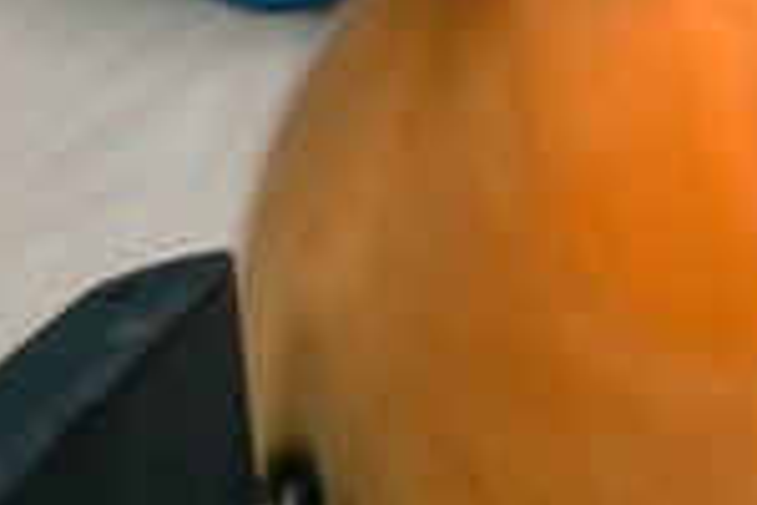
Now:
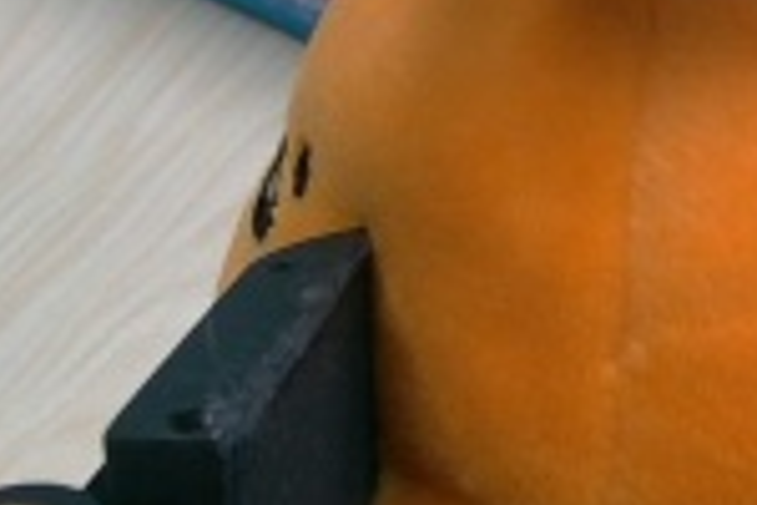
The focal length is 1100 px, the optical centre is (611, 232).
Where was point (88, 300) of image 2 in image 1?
out of view
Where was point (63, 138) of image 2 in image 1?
out of view
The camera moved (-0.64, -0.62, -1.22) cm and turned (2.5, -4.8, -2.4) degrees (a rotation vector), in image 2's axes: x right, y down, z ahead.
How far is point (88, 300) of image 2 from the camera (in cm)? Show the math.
Same point in image 1: out of view, so can't triangulate
Depth by eye ≈ 23.9 cm
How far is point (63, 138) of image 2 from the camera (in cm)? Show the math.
Same point in image 1: out of view, so can't triangulate
Depth by eye ≈ 27.6 cm
